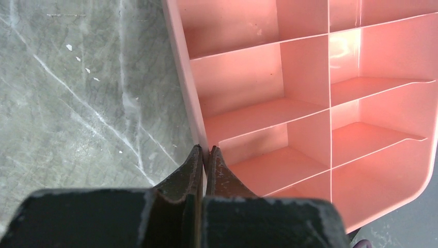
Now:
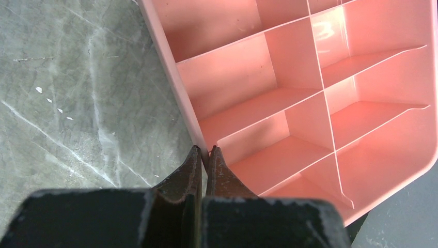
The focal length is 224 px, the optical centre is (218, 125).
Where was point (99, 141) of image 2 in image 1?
[123, 105]
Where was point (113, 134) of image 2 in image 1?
[137, 99]
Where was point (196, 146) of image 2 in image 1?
on the gripper
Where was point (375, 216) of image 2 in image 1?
hidden
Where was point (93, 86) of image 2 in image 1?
[121, 49]
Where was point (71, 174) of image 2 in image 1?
[94, 135]
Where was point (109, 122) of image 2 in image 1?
[134, 87]
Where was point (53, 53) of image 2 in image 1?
[85, 12]
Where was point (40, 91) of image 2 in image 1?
[70, 48]
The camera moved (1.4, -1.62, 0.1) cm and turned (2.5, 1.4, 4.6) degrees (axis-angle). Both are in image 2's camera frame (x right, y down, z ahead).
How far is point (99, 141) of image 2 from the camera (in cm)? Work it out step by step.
Same point in image 1: (123, 105)
Lens distortion: small
With the camera's turn undone = (123, 105) rotated by (-2.5, -1.4, -4.6) degrees = (116, 123)
Shift in y = 123 - 141 = -18 px
Pixels from centre = 123 - 125 = -2 px
Depth = (focal length · move down - pixels from centre · move ahead) / shift = (224 · (-1.62) - (-2) · 0.1) / (-18) = (-362.88 - (-0.2)) / (-18) = -362.68 / (-18) = 20.1 cm
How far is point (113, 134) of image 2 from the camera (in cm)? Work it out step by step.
Same point in image 1: (137, 99)
Lens distortion: small
With the camera's turn undone = (137, 99) rotated by (-2.5, -1.4, -4.6) degrees = (130, 115)
Shift in y = 115 - 134 = -19 px
Pixels from centre = 115 - 125 = -10 px
Depth = (focal length · move down - pixels from centre · move ahead) / shift = (224 · (-1.62) - (-10) · 0.1) / (-19) = (-362.88 - (-1)) / (-19) = -361.88 / (-19) = 19.0 cm
